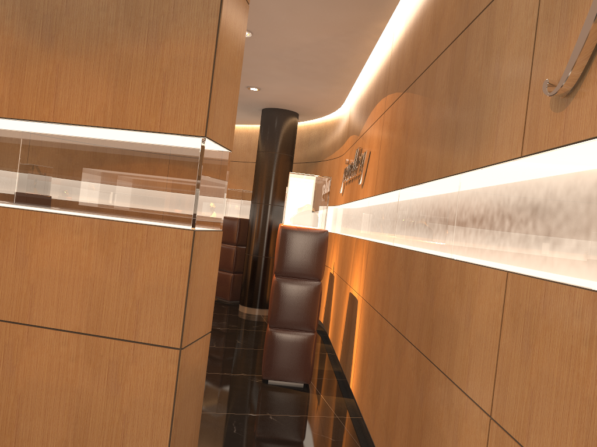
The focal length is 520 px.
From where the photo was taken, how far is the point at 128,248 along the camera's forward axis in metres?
2.26

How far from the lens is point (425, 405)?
2528mm

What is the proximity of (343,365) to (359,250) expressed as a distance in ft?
3.94

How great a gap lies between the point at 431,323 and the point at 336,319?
3700 mm

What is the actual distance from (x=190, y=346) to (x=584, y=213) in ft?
5.47

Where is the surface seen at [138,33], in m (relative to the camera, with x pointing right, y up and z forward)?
(-0.70, 0.84, 2.27)

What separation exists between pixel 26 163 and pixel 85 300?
682mm

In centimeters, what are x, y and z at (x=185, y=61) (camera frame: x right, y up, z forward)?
(-49, 70, 224)

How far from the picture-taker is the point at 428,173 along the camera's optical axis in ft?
9.67

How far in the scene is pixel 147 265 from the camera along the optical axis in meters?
2.25

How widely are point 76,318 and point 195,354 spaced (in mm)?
553

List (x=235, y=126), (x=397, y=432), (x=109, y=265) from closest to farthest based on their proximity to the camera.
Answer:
(x=109, y=265) → (x=397, y=432) → (x=235, y=126)

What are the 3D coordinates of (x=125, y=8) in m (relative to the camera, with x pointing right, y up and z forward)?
(-0.76, 0.95, 2.28)

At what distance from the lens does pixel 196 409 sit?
253 cm

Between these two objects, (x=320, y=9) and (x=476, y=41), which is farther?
(x=320, y=9)

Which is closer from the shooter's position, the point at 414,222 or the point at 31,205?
the point at 31,205

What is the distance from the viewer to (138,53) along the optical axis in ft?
7.45

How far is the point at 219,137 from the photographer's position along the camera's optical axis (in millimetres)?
2386

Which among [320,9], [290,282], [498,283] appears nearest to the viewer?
[498,283]

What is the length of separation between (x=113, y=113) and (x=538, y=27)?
5.67ft

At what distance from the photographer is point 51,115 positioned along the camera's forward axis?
2.33 meters

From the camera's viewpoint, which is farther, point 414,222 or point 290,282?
point 290,282

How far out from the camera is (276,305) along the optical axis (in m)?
4.83
